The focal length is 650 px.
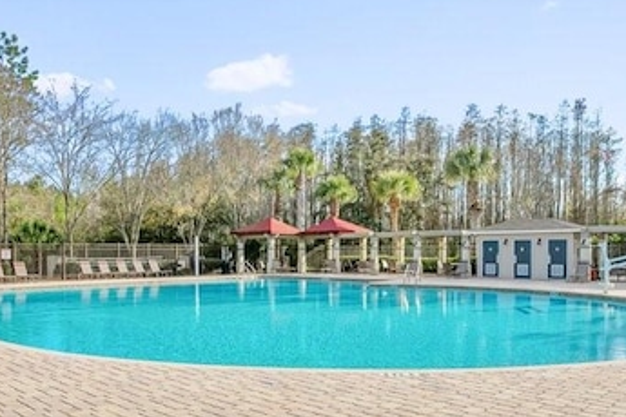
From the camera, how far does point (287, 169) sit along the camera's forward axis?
99.6 ft

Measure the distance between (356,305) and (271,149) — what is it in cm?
1813

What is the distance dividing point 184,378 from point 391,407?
1939mm

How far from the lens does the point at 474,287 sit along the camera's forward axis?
19140mm

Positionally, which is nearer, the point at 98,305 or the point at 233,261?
the point at 98,305

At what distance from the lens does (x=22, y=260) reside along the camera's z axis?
22665 mm

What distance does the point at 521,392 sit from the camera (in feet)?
16.8

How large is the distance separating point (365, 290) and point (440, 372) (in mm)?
13720

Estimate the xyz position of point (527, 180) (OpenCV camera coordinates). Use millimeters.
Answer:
(11696, -1445, 36962)

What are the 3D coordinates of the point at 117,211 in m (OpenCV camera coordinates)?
(-8.34, 0.14, 27.08)

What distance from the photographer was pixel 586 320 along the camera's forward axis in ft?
41.4

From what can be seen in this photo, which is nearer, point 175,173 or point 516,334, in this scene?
point 516,334

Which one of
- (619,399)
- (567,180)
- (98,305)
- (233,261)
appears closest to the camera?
(619,399)

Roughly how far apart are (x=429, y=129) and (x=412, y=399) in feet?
112

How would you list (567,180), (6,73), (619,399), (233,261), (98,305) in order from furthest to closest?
(567,180) → (233,261) → (6,73) → (98,305) → (619,399)

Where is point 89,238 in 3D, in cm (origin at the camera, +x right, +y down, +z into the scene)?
(-1037, 141, 2939)

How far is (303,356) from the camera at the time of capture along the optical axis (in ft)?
28.3

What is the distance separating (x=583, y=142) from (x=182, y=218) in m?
22.3

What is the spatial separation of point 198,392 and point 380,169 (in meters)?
30.5

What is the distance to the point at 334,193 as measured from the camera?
30.2 m

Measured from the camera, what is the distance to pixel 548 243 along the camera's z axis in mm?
22071

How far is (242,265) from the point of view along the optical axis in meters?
26.1

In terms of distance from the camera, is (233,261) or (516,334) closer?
(516,334)
